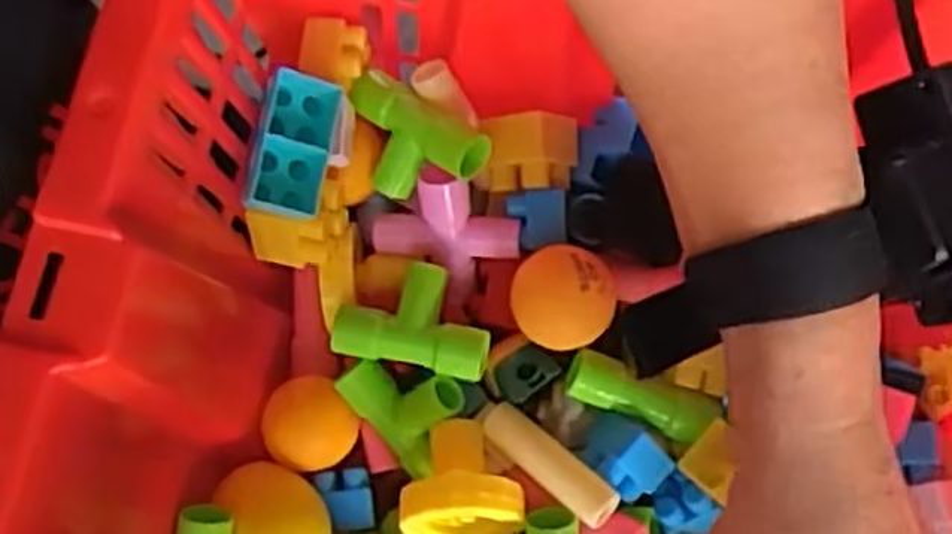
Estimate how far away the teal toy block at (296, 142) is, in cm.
34.5
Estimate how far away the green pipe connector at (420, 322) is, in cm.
37.6
